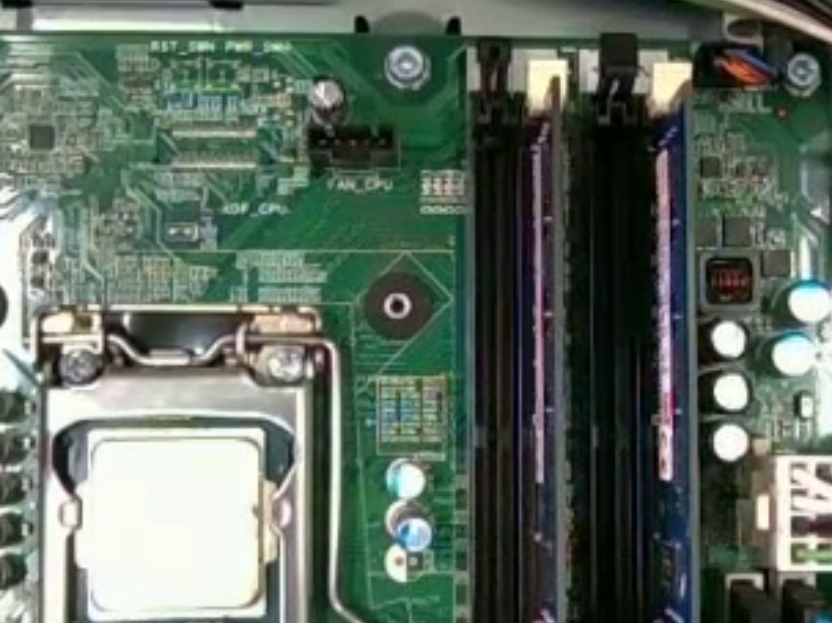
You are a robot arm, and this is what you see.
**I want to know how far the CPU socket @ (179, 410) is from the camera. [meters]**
approx. 0.187 m

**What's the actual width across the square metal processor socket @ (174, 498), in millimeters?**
approx. 32 mm

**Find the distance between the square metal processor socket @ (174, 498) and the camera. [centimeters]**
approx. 18.6 cm

